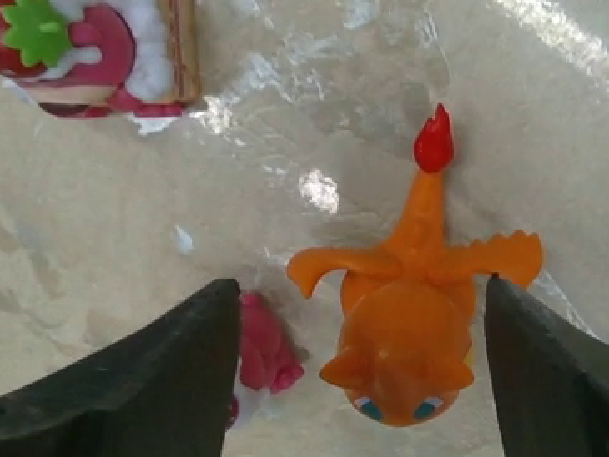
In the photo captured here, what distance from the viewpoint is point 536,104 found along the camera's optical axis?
0.20 meters

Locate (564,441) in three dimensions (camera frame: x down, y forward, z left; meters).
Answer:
(0.029, 0.088, -0.036)

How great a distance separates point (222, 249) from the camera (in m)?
0.24

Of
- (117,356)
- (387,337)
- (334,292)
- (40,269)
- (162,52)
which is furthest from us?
(40,269)

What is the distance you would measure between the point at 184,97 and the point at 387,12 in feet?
0.23

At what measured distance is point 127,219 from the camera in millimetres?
241

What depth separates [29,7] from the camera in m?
0.16

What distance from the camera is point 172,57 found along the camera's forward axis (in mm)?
203

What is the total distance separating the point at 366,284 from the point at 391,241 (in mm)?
18

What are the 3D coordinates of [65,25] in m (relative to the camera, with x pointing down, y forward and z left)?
(-0.050, 0.167, 0.059)

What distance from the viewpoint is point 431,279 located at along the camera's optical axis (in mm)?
191

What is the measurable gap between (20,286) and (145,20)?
0.402ft

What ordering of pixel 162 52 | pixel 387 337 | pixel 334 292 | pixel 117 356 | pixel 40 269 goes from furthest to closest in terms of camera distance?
pixel 40 269
pixel 334 292
pixel 162 52
pixel 387 337
pixel 117 356

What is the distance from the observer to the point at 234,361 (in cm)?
15.0

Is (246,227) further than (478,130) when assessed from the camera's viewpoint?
Yes

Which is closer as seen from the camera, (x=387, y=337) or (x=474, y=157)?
(x=387, y=337)

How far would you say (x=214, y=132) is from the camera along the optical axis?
0.742 feet

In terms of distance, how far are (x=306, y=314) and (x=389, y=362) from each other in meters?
0.07

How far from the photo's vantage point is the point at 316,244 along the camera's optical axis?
0.747 feet

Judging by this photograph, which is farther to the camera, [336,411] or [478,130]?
[336,411]

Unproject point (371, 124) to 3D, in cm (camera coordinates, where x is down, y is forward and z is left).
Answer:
(-3.4, 21.3, -2.2)

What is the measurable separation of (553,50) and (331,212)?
0.290 feet

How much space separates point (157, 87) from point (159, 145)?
0.133 ft
